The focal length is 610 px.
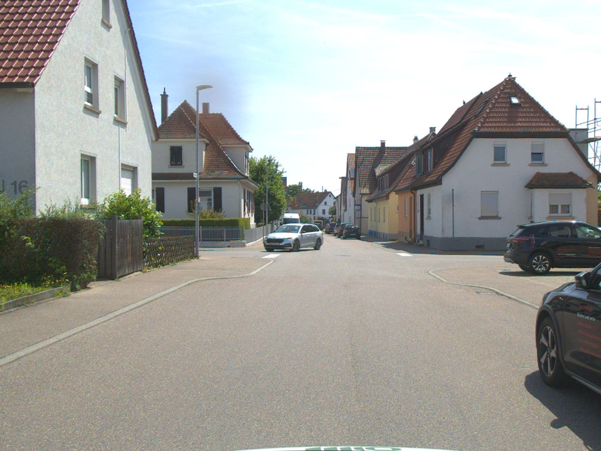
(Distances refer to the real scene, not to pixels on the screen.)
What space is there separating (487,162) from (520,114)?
3326 mm

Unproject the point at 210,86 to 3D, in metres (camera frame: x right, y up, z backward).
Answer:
(-3.40, 5.02, -23.07)

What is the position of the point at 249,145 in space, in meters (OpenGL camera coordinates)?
(-3.88, 5.81, -46.22)

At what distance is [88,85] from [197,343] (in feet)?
42.7

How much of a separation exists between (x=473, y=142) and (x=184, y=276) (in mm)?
22085

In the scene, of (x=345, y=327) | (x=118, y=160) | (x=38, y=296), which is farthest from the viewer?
(x=118, y=160)

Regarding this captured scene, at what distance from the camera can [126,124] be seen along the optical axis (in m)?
20.7

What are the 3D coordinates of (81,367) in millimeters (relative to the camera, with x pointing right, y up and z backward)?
(-2351, -1446, -6609)

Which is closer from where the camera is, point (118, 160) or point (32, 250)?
point (32, 250)

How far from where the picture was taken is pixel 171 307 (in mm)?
11054

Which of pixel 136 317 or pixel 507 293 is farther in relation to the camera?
pixel 507 293

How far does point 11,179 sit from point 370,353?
438 inches

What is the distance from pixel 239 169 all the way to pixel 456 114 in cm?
1681

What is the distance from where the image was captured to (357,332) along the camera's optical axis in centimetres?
864

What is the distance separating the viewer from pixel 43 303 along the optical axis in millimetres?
10856

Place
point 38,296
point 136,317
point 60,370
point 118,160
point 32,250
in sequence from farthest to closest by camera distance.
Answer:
point 118,160 → point 32,250 → point 38,296 → point 136,317 → point 60,370

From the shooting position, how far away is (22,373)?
635 cm

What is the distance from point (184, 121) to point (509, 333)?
37.4m

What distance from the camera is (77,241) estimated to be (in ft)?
40.6

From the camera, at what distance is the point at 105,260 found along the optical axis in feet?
48.4

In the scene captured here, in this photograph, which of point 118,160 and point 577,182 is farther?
point 577,182

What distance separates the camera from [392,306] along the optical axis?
1134 centimetres

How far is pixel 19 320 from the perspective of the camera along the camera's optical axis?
363 inches
